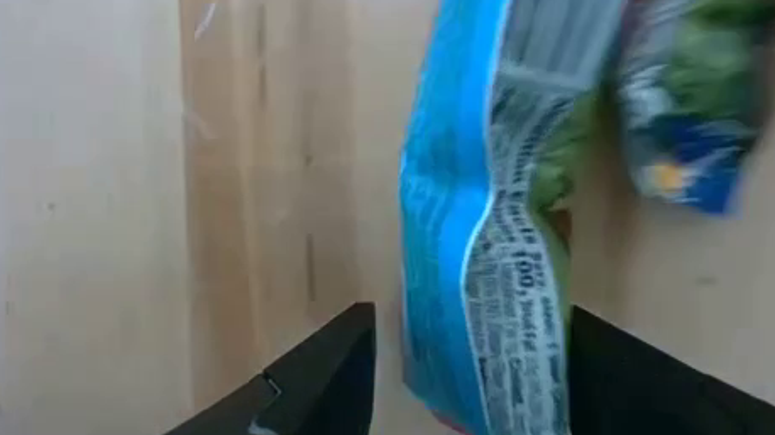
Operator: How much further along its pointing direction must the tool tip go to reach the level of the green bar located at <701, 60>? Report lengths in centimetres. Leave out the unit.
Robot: 1.0
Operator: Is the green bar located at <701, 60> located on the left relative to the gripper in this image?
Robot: no
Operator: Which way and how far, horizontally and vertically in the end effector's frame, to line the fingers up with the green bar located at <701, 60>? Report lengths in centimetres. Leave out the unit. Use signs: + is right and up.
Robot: [4.3, 5.1]
